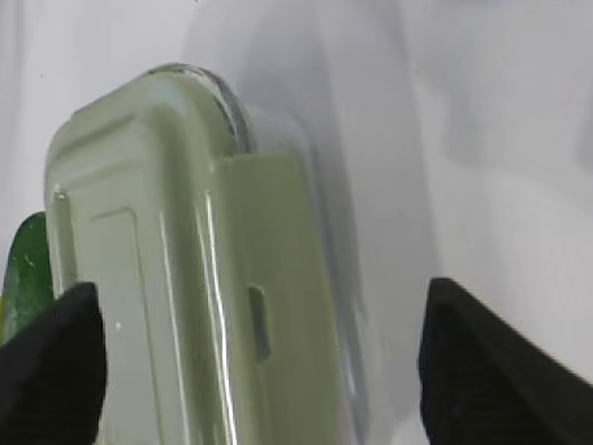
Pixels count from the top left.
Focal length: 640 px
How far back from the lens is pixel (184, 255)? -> 0.177 metres.
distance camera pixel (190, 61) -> 0.265 metres.
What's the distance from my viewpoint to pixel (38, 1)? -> 0.370 metres.
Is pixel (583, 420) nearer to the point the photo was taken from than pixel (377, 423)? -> Yes.
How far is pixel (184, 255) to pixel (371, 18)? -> 0.092 metres.
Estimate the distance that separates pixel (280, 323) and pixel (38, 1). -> 0.291 metres.
